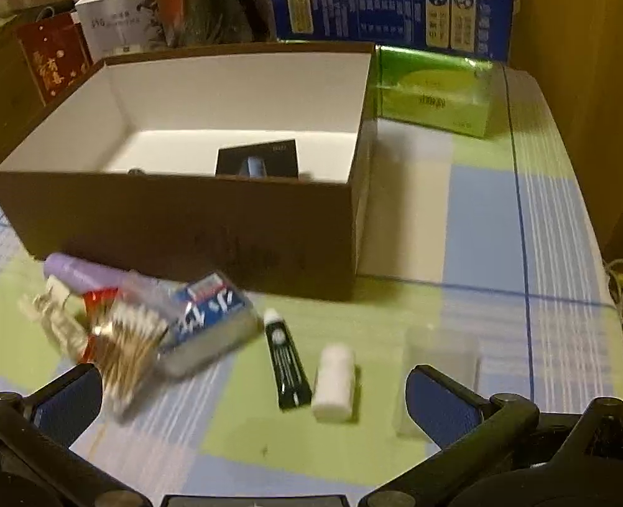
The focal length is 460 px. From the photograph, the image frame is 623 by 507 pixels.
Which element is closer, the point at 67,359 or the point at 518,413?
the point at 518,413

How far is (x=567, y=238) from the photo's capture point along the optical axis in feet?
1.314

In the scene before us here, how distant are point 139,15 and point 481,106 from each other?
448 millimetres

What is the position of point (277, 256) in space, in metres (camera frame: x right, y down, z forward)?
(-0.025, 0.003, 0.345)

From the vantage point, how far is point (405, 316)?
35.9 centimetres

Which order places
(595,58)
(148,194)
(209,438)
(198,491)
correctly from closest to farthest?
(198,491) → (209,438) → (148,194) → (595,58)

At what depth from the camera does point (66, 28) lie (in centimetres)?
55.7

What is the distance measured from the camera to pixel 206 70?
0.503 m

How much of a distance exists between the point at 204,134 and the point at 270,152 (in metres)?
0.159

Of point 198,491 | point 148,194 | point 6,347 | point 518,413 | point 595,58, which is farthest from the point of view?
point 595,58

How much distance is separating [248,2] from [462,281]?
421 mm

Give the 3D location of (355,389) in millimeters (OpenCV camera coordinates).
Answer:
(32, 95, 317)

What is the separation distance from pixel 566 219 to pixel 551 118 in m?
0.208

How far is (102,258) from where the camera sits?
0.397 meters

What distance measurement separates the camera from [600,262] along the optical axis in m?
0.379

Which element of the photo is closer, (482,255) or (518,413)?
(518,413)

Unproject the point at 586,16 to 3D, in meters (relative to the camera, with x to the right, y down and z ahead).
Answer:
(0.438, -0.360, 0.561)

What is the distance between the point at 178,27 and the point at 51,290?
1.322 feet

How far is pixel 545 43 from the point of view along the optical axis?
24.13 inches

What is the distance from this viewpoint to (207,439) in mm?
293

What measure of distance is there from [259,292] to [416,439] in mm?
175

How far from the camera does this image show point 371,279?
386 mm
